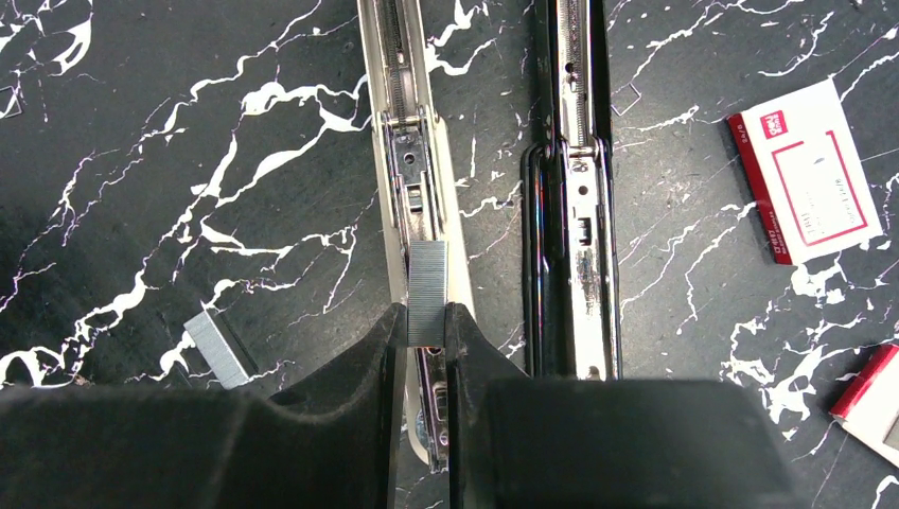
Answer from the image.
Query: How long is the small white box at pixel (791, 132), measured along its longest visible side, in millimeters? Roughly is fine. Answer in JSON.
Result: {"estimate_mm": 67}
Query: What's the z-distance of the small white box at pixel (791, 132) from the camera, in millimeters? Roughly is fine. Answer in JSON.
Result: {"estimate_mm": 188}
